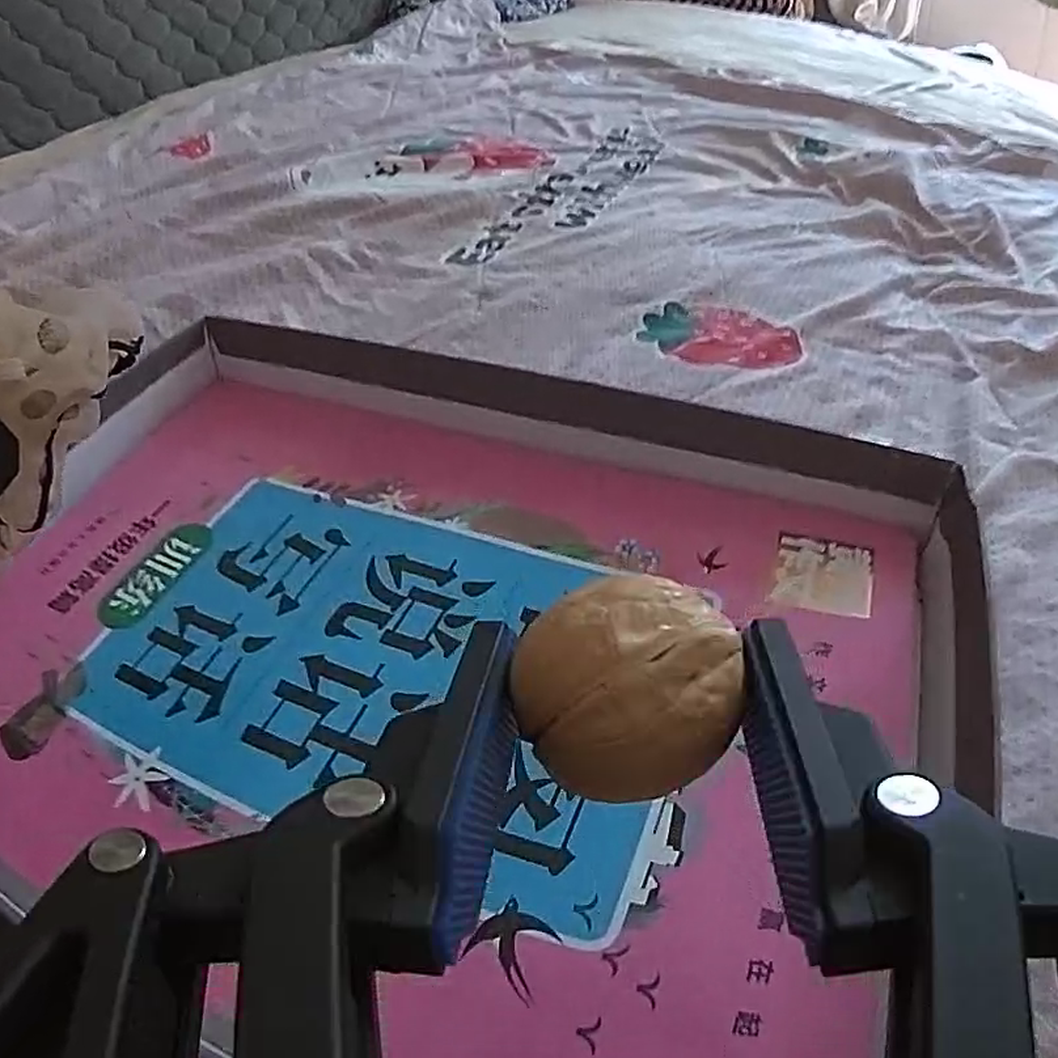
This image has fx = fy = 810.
If the photo were flipped upside down, which of the round tan walnut or the pink book would end up nearer the bottom edge?
=> the round tan walnut
With pixel rows counted downward from the top edge, which has the smaller row number, the pink book or the round tan walnut?
=> the round tan walnut
Would you be wrong to say the pink book is in neither the centre nor the left of the picture?
=> no
